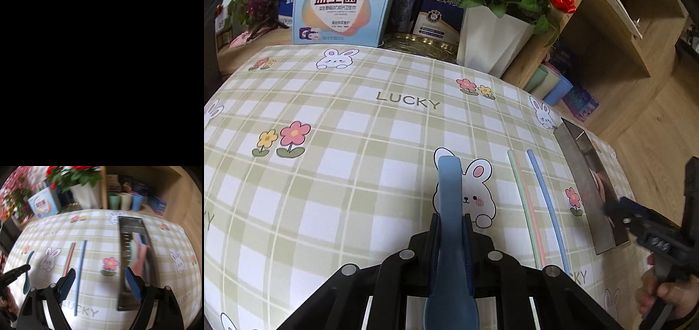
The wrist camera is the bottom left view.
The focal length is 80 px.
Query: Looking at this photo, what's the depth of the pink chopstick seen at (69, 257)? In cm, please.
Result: About 22.3cm.
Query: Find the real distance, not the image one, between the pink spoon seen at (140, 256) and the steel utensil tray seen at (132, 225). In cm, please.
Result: They're about 15.5cm apart.
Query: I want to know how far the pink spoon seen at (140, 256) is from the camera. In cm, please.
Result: Its depth is about 17.7cm.
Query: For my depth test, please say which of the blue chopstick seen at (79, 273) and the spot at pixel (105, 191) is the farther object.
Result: I think the spot at pixel (105, 191).
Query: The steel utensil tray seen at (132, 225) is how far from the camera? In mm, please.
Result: Roughly 278mm.
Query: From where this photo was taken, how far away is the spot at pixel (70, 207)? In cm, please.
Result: 51.6cm, roughly.
